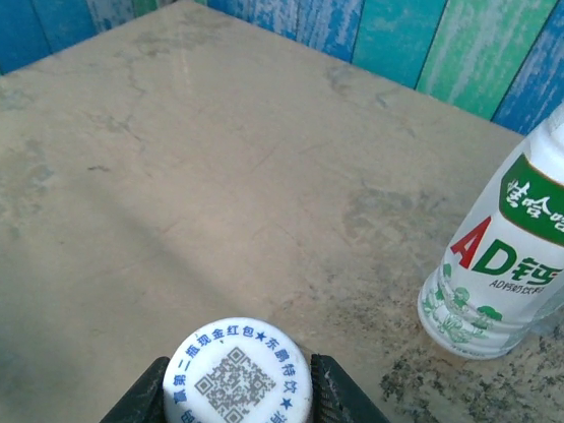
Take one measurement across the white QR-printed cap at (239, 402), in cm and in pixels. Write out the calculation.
Physical span ≈ 2.8 cm
Edges: (165, 402), (311, 402)
Span in pixels = 311 - 165 = 146 px
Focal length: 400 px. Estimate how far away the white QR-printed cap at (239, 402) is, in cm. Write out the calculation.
Distance = focal length · physical span / span in pixels = 400 · 2.8 / 146 = 7.7 cm
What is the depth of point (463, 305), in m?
0.23
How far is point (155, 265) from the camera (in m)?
0.33
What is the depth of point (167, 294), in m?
0.31
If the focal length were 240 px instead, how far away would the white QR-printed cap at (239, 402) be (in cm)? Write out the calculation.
Distance = focal length · physical span / span in pixels = 240 · 2.8 / 146 = 4.6 cm
